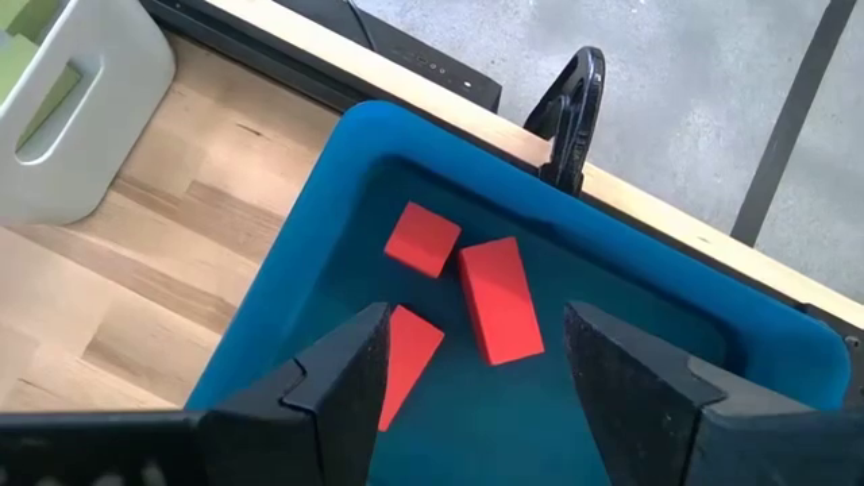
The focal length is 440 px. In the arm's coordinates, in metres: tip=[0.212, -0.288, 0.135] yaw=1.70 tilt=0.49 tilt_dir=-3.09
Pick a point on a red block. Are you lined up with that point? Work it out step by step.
Red block: at (490, 262)
Where the gripper would land: (449, 307)
Gap right in the picture ~ 0.019 m
Gap up in the picture ~ 0.024 m
Picture right, in the arm's axes = (cos(yaw), sin(yaw)) = (cos(1.70), sin(1.70)) = (-0.129, 0.992)
Picture up, in the arm's axes = (-sin(yaw), cos(yaw)) = (-0.992, -0.129)
Move = gap right * picture right + gap up * picture up = 0.019 * (-0.129, 0.992) + 0.024 * (-0.992, -0.129) = (-0.026, 0.016) m
New position = tip + move = (0.212, -0.288) + (-0.026, 0.016) = (0.186, -0.272) m
Distance to move = sqrt((-0.026)**2 + 0.016**2) = 0.031 m
Lined up (within 0.02 m)? 0.031 >= 0.02, so no
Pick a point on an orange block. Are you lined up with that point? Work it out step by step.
Orange block: at (415, 336)
Where the gripper would land: (449, 307)
Gap right in the picture ~ -0.020 m
Gap up in the picture ~ -0.015 m
Picture right, in the arm's axes = (cos(yaw), sin(yaw)) = (cos(1.70), sin(1.70)) = (-0.129, 0.992)
Picture up, in the arm's axes = (-sin(yaw), cos(yaw)) = (-0.992, -0.129)
Move = gap right * picture right + gap up * picture up = -0.020 * (-0.129, 0.992) + (-0.015) * (-0.992, -0.129) = (0.017, -0.018) m
New position = tip + move = (0.212, -0.288) + (0.017, -0.018) = (0.229, -0.306) m
Distance to move = sqrt(0.017**2 + (-0.018)**2) = 0.025 m
Lined up (within 0.02 m)? 0.025 >= 0.02, so no
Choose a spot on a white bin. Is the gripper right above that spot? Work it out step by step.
White bin: at (103, 38)
Where the gripper would land: (449, 307)
Gap right in the picture ~ -0.162 m
Gap up in the picture ~ 0.122 m
Picture right, in the arm's axes = (cos(yaw), sin(yaw)) = (cos(1.70), sin(1.70)) = (-0.129, 0.992)
Picture up, in the arm's axes = (-sin(yaw), cos(yaw)) = (-0.992, -0.129)
Move = gap right * picture right + gap up * picture up = -0.162 * (-0.129, 0.992) + 0.122 * (-0.992, -0.129) = (-0.100, -0.176) m
New position = tip + move = (0.212, -0.288) + (-0.100, -0.176) = (0.112, -0.464) m
Distance to move = sqrt((-0.100)**2 + (-0.176)**2) = 0.202 m
Lined up (within 0.02 m)? 0.202 >= 0.02, so no
